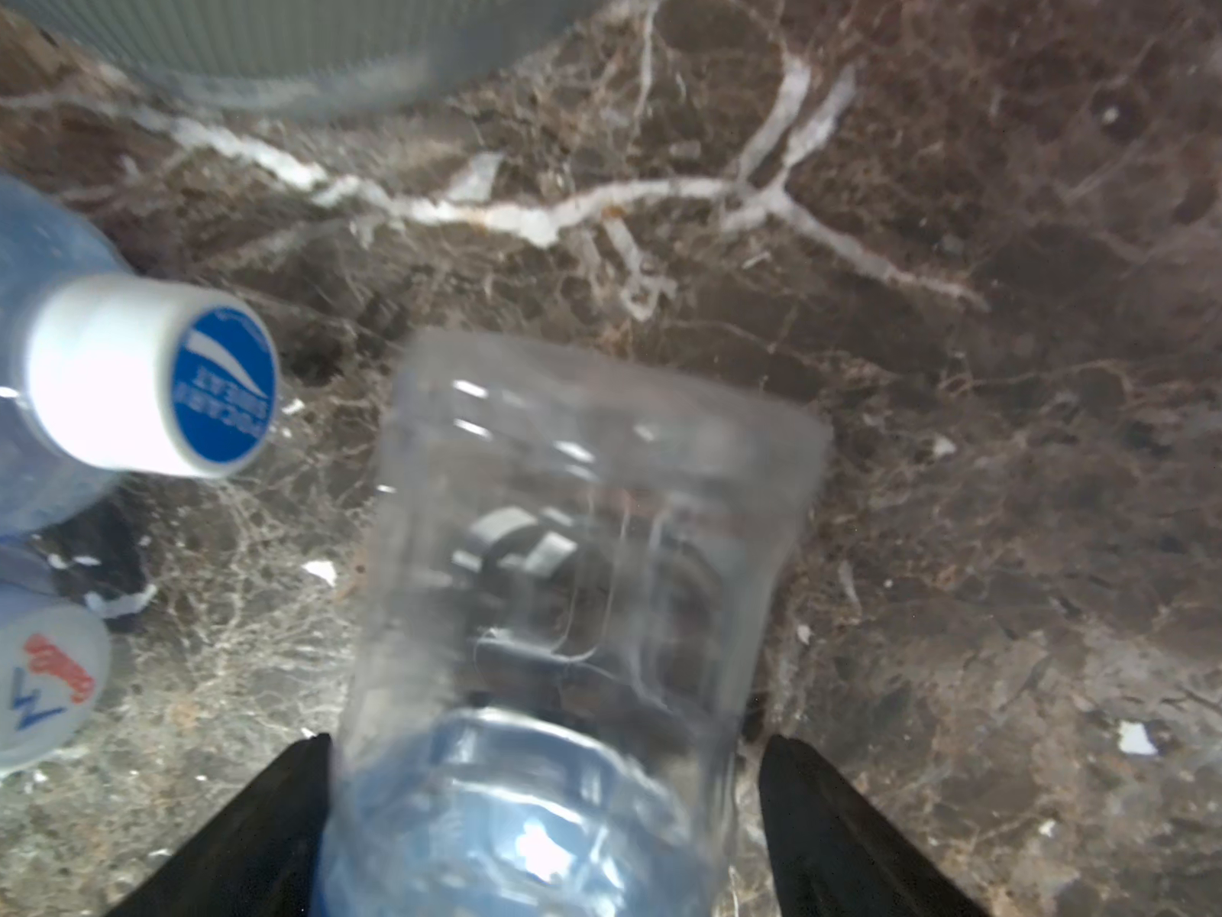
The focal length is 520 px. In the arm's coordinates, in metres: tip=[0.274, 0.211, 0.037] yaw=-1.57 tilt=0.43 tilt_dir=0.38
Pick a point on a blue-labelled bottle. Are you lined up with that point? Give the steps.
Blue-labelled bottle: at (18, 374)
Spot straight below the gripper: (557, 697)
Error right in the image ≈ -0.074 m
Error up in the image ≈ 0.066 m
Image right, in the arm's axes = (cos(yaw), sin(yaw)) = (cos(-1.57), sin(-1.57)) = (0.001, -1.000)
Image up, in the arm's axes = (-sin(yaw), cos(yaw)) = (1.000, 0.001)
Move = error right × image right + error up × image up = -0.074 × (0.001, -1.000) + 0.066 × (1.000, 0.001) = (0.066, 0.074) m
Target = tip + move = (0.274, 0.211) + (0.066, 0.074) = (0.340, 0.285) m
Length of the move = √(0.066² + 0.074²) = 0.099 m
Lined up (within 0.02 m)? 0.099 ≥ 0.02, so no
